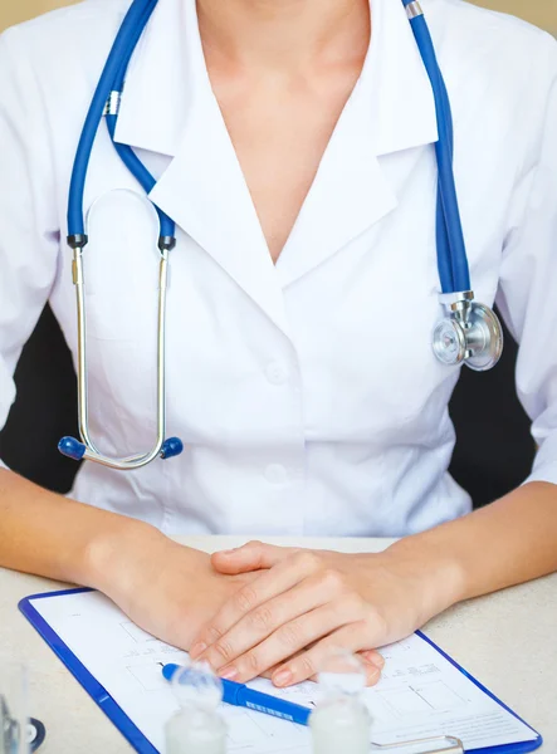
which of the stethoscope chest piece and the blue pen does the camera see from farther away
The stethoscope chest piece.
Which is farther away in this picture, the printed form or the surface at (69,92)?
The surface at (69,92).
Camera distance of the surface at (312,524)?
134 cm.
